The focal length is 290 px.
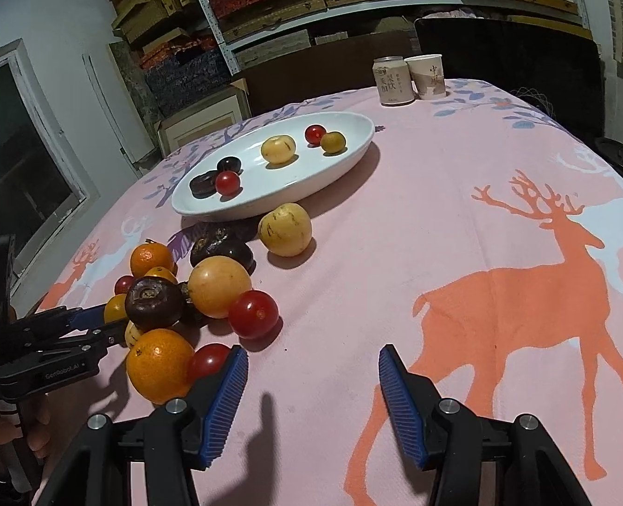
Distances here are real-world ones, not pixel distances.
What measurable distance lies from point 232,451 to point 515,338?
15.7 cm

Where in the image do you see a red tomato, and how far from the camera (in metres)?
(211,361), 0.136 metres

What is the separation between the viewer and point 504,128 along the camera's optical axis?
275mm

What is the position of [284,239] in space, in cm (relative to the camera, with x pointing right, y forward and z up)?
(-1.9, 19.7, 0.9)

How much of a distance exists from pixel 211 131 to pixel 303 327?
1518 mm

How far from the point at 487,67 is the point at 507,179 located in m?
1.16

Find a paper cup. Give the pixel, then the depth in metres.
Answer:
[429, 76], 0.406 metres

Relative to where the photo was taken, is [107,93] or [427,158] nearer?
[427,158]

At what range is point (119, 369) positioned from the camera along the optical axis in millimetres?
182

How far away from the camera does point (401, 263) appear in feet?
0.58

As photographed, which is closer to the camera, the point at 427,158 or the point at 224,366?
the point at 224,366

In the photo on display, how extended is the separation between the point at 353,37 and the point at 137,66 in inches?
51.88

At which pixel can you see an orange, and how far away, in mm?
(160, 364), 132 mm

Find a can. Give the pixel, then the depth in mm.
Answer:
(393, 81), 419 mm

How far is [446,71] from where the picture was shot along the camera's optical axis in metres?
0.95

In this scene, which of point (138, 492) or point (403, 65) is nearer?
point (138, 492)

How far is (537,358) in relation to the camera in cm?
10.1

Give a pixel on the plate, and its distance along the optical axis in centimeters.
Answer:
[239, 208], 23.4 centimeters

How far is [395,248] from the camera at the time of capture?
0.621 feet

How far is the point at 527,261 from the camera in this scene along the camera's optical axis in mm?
143

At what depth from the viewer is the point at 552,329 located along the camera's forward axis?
0.351 feet

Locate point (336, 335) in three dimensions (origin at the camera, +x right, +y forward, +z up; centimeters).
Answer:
(1.4, 15.4, -4.5)
